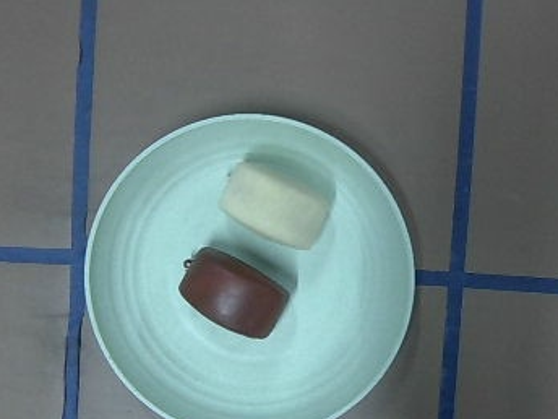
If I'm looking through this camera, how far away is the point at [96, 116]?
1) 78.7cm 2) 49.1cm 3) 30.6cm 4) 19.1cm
2

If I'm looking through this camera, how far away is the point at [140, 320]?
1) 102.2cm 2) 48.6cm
2

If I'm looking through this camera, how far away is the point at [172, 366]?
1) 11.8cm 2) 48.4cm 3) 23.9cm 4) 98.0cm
2

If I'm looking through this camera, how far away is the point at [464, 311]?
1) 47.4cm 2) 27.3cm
1

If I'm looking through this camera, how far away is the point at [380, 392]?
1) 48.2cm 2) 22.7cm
1

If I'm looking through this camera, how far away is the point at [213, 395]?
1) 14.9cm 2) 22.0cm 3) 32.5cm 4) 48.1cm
4

